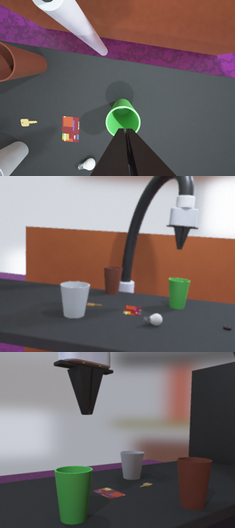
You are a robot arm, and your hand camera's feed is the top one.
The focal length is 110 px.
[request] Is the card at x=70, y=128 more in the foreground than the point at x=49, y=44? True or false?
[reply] True
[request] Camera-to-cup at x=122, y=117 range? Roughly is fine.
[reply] ~0.32 m
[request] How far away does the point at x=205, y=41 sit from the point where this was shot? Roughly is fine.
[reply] ~0.81 m
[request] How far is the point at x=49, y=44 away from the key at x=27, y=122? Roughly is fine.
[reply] ~1.11 m
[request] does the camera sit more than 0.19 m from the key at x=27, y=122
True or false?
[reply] True
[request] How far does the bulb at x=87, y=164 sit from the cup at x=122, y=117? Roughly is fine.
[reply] ~0.19 m
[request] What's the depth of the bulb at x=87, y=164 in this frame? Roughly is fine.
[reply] ~0.34 m
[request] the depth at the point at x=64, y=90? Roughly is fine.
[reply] ~0.33 m
